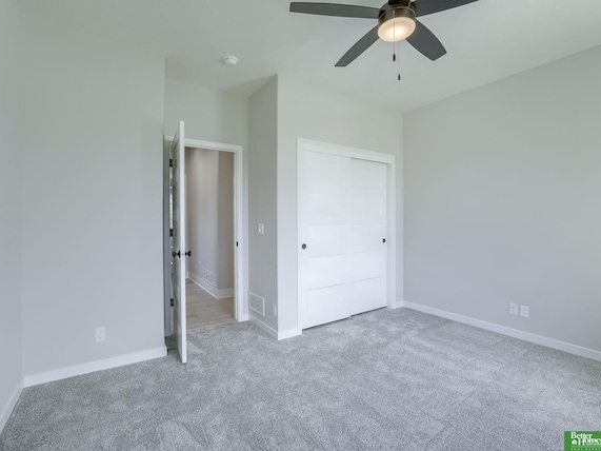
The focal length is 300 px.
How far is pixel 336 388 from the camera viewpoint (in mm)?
2224

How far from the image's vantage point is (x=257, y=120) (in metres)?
3.57

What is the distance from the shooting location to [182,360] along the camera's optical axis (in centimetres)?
262

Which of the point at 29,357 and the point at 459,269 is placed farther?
the point at 459,269

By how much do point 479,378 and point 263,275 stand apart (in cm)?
224

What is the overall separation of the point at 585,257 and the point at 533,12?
7.10ft

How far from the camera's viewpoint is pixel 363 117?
391cm

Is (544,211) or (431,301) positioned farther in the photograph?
(431,301)

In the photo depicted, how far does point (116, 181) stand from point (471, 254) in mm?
3862

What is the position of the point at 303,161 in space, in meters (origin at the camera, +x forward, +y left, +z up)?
(3.37, -0.04, 0.73)

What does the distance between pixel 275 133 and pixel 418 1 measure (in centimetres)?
176

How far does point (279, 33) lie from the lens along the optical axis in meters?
2.49

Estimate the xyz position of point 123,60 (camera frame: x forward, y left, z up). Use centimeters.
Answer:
(262, 156, 145)

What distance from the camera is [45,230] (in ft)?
7.60

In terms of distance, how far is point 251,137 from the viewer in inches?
146

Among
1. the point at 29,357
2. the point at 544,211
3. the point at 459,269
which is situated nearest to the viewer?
the point at 29,357

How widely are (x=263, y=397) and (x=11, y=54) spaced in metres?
2.96

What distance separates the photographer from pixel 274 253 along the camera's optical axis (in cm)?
323

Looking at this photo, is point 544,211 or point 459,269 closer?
point 544,211

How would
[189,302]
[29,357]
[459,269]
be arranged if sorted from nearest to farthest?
[29,357]
[459,269]
[189,302]

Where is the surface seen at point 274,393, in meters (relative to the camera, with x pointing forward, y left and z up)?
(2.16, 0.19, -1.23)

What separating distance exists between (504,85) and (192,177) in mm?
5319

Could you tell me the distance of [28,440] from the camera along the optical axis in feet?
5.59
